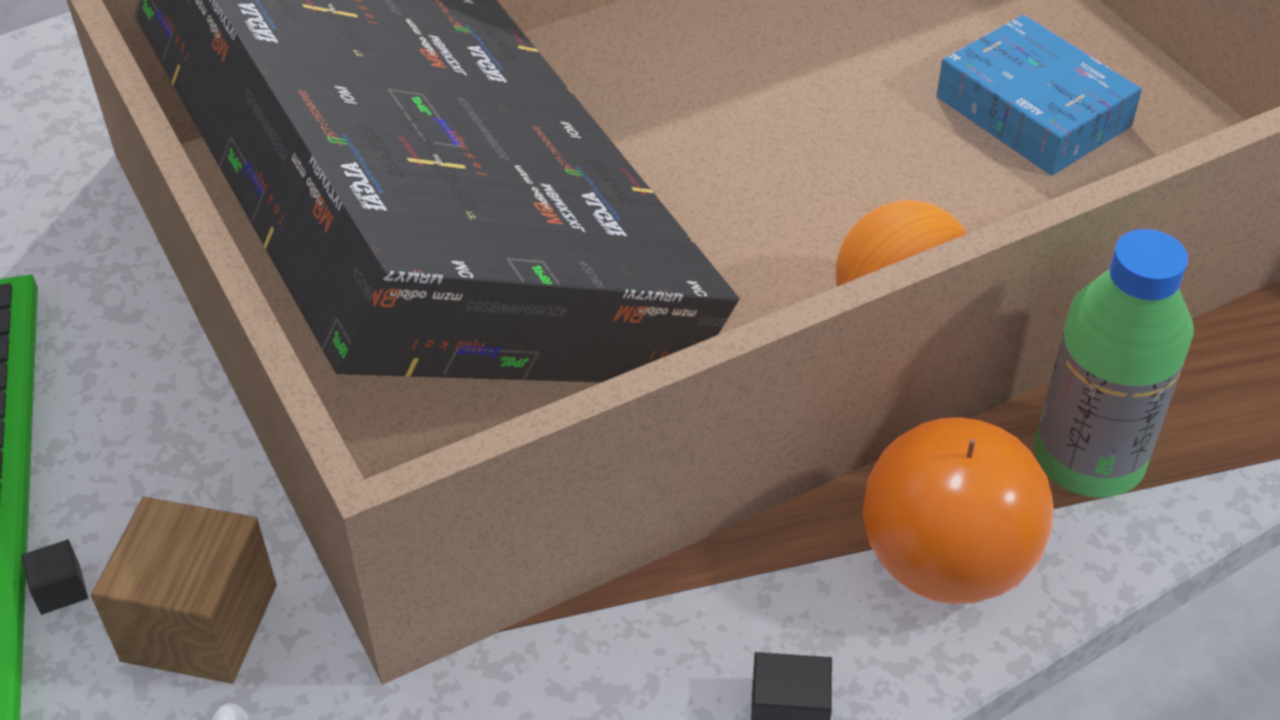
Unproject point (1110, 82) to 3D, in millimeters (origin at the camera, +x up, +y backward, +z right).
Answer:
(158, -948, 267)

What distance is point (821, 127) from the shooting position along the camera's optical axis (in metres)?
0.968

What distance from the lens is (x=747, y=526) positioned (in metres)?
0.779

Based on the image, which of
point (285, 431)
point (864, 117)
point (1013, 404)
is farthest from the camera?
point (864, 117)

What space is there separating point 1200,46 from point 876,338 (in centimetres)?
37.9

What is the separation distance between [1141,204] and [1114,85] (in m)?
0.203

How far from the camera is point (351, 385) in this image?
83.7cm

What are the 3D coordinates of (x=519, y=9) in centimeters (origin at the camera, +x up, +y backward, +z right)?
(21.4, -101.8, -7.3)

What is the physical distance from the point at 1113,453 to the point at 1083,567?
0.054 m

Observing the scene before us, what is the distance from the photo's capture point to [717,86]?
0.994 m

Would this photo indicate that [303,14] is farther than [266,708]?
Yes

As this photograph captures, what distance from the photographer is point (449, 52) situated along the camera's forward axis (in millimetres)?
882

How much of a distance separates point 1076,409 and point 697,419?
7.07 inches

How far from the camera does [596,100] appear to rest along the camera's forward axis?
986 mm

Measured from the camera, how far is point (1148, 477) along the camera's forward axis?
79.7 cm

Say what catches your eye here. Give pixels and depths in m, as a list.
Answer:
- bottle (1116, 369): 0.725 m
- box (1038, 94): 0.942 m

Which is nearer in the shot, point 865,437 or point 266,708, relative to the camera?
point 266,708

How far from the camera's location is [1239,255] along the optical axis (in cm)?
84.6
